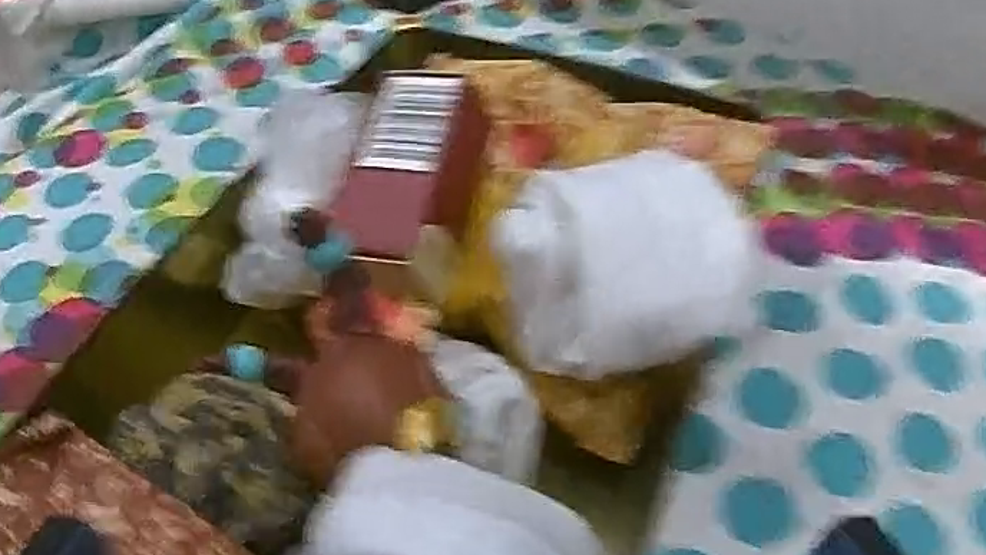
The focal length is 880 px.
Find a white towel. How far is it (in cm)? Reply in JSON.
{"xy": [625, 263], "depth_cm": 20.9}
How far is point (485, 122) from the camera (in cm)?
25.5
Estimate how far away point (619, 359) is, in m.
0.215
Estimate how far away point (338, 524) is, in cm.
15.7
